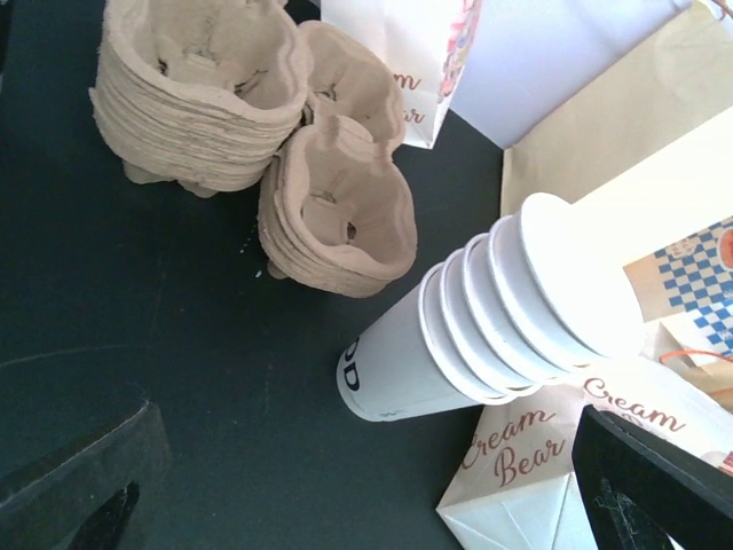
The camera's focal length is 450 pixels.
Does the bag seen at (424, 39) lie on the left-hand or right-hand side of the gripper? Right
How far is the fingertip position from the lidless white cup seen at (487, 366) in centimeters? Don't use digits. Fourteen centimetres
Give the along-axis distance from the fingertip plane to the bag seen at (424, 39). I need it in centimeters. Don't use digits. Thirty-four centimetres
